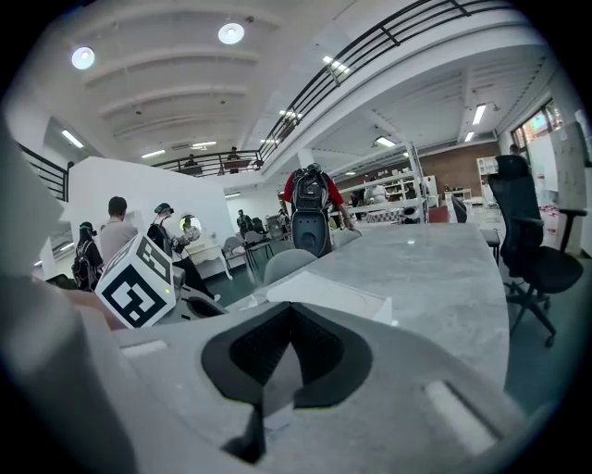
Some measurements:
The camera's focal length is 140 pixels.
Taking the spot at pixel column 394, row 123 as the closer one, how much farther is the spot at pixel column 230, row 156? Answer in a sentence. In this image, the spot at pixel column 230, row 156 is behind the spot at pixel column 394, row 123 by roughly 183 cm.
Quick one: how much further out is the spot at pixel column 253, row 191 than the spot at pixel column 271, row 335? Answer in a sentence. The front-to-back separation from the spot at pixel column 271, row 335 back to the spot at pixel column 253, row 191 is 451 cm.
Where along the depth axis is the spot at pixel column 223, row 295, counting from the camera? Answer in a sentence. The z-distance from the camera to the spot at pixel column 223, row 295 is 197 cm.
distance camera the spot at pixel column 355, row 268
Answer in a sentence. The spot at pixel column 355, row 268 sits 48 cm from the camera.
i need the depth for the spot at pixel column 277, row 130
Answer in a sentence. Along the camera's viewing axis, the spot at pixel column 277, row 130 is 372 cm out.
